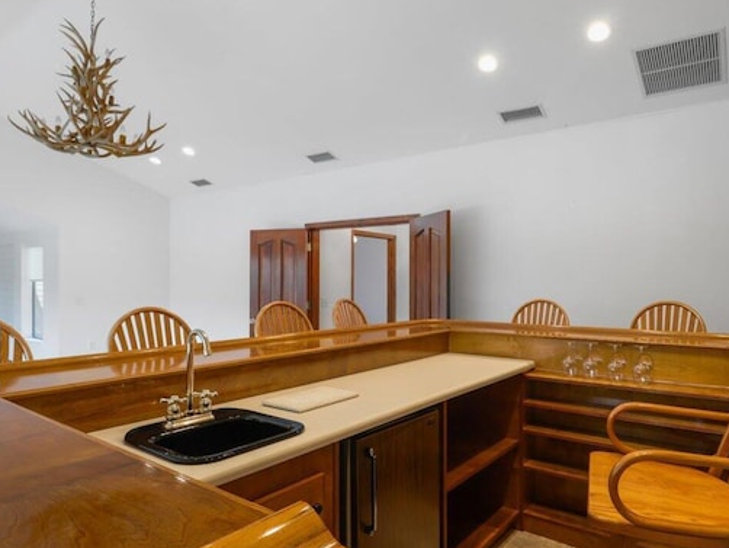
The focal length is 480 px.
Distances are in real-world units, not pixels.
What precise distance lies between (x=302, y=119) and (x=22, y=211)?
4152 mm

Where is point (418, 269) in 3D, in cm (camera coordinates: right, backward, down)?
(58, -500, -4)

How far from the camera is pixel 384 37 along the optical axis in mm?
3606

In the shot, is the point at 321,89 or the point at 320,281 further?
the point at 320,281

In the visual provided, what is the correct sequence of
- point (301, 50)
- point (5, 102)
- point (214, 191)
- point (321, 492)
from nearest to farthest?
point (321, 492) → point (301, 50) → point (5, 102) → point (214, 191)

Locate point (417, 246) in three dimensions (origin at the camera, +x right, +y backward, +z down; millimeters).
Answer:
(572, -5051, -291)

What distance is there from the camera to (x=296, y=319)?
3.37 metres

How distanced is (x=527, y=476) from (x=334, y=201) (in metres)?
4.17

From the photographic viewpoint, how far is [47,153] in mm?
6716

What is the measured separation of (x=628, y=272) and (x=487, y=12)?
7.65 feet

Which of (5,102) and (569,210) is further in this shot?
(5,102)

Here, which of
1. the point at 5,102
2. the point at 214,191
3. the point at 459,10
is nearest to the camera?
the point at 459,10

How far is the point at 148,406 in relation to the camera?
1.57 m

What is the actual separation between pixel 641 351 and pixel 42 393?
2.39m

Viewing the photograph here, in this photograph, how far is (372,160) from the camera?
5514mm

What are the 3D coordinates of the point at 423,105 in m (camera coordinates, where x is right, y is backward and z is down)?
(0.54, -4.32, -1.52)

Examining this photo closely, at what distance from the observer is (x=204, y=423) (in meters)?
1.49

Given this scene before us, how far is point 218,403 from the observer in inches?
68.9

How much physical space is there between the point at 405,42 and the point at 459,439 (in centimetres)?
284

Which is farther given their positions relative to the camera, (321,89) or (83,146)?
(321,89)

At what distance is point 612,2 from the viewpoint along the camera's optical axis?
2.88 metres

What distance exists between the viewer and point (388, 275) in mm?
6474

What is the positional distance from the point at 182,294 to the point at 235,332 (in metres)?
1.39
